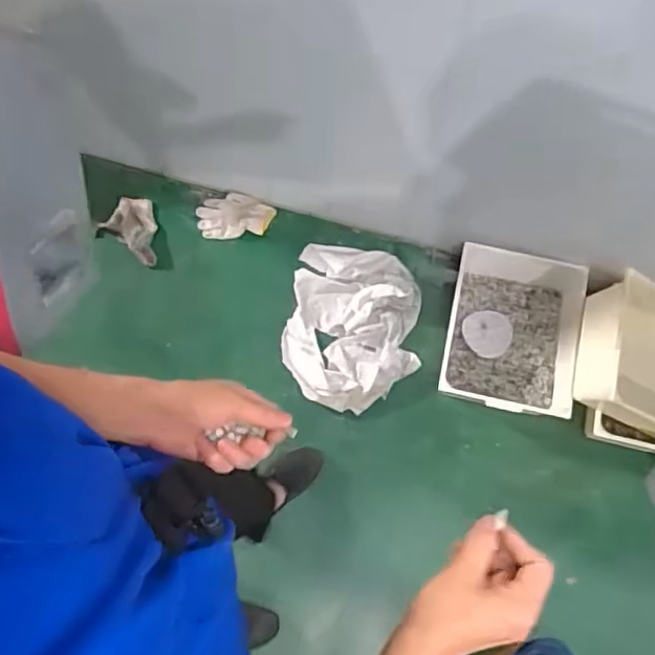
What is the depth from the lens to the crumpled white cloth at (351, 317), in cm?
146.9
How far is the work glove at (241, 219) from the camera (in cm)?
156.0
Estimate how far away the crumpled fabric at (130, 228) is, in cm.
154.1
